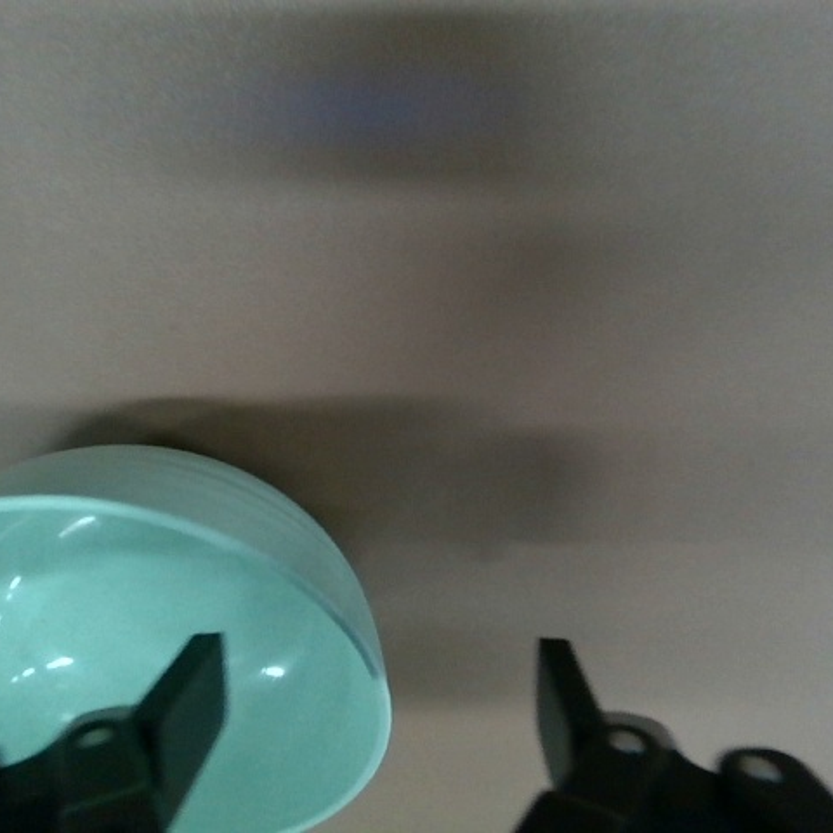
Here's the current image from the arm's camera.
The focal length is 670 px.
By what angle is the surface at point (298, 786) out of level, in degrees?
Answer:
72
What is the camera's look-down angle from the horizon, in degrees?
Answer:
60
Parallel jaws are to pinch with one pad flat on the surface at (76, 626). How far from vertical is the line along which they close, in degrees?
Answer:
29
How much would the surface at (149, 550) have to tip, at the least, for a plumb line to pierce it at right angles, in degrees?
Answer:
8
